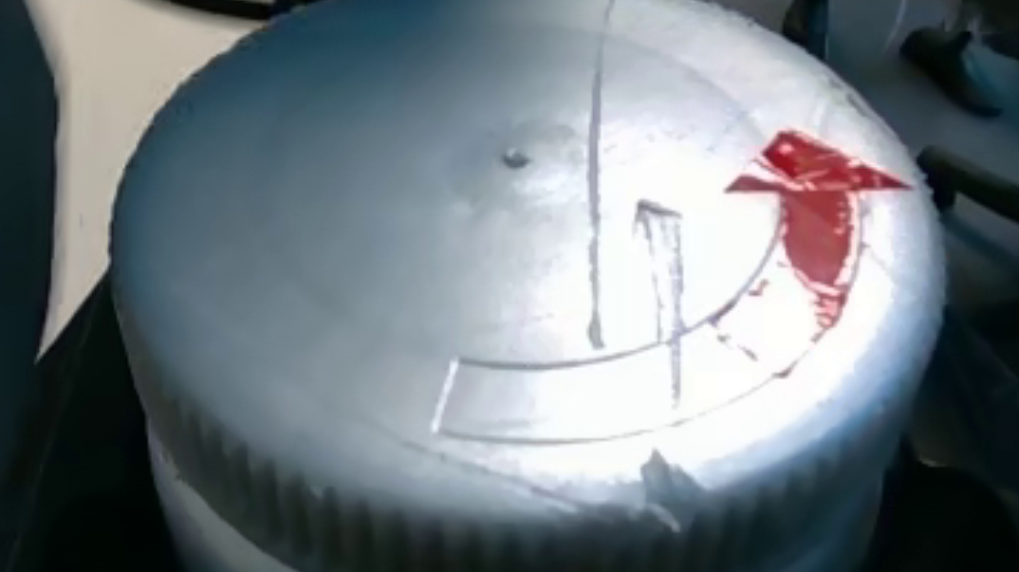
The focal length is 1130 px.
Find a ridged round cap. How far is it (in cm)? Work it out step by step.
Pixel: (528, 283)
Edge pixels: (115, 290), (940, 290)
Apparent size = 940 - 115 = 825 px
True size ~ 6.0 cm
Depth = focal length * true size / apparent size = 1130 * 6.0 / 825 = 8.2 cm
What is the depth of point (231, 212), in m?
0.09
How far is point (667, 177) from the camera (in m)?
0.09
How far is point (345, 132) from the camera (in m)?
0.09
